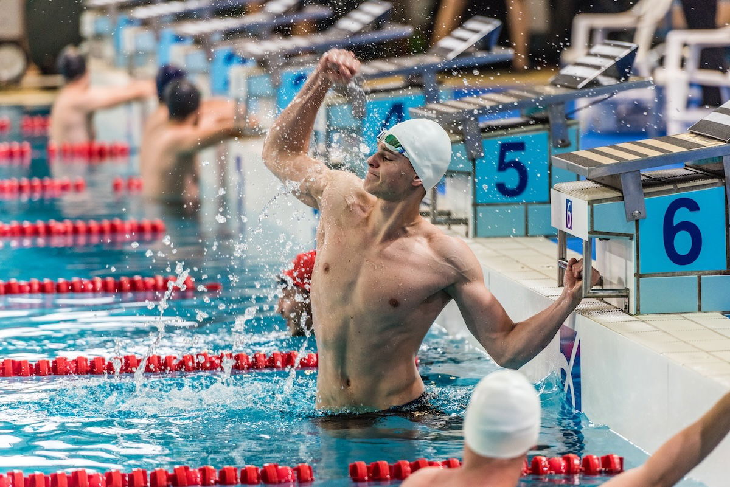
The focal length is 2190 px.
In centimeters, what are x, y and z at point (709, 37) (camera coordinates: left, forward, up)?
(-301, 1917, 180)

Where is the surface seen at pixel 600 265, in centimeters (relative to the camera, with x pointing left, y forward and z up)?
(-94, 877, -9)

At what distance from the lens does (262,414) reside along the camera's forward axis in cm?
817

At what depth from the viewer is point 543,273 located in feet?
32.1

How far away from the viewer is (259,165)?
53.5 feet

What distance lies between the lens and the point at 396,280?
739 centimetres

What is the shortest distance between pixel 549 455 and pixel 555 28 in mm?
23892

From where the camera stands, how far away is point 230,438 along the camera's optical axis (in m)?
7.66

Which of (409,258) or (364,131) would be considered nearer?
(409,258)

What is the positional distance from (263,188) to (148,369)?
691cm

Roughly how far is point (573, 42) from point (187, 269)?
55.2 ft

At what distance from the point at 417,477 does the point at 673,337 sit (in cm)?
338

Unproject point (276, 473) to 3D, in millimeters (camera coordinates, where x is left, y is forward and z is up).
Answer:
(276, 6852, -718)

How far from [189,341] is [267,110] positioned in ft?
22.9

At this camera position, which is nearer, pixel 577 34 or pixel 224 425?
pixel 224 425

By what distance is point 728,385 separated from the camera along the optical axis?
639 centimetres

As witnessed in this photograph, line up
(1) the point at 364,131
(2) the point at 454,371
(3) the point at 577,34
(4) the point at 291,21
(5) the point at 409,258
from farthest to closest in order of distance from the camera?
(3) the point at 577,34, (4) the point at 291,21, (1) the point at 364,131, (2) the point at 454,371, (5) the point at 409,258

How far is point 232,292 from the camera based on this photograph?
1263cm

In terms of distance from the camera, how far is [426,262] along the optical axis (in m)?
7.36

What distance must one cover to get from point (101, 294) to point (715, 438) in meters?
8.45

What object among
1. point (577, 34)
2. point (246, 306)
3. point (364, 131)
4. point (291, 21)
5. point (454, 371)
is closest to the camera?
point (454, 371)

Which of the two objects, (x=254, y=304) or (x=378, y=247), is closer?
(x=378, y=247)

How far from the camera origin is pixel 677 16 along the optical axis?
28.0m
